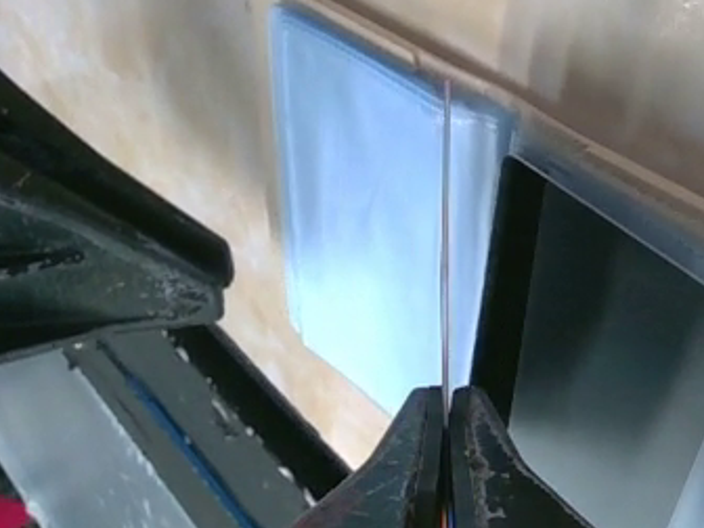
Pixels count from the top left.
what depth is the point at (675, 225) at
Answer: I'd say 13.9 cm.
Tell me: the point at (93, 485) or the point at (604, 235), which is nearer the camera?
Answer: Going with the point at (604, 235).
Is it more than 9 cm from the camera to the point at (566, 120)? Yes or no?
Answer: Yes
How far does the point at (577, 45) sit from the point at (600, 338)?
Answer: ~5.0 cm
Camera-to-point at (577, 45) range?
Answer: That's 14.7 cm.
The point at (600, 338) is how far from the camera?
Answer: 15.5 cm, roughly.
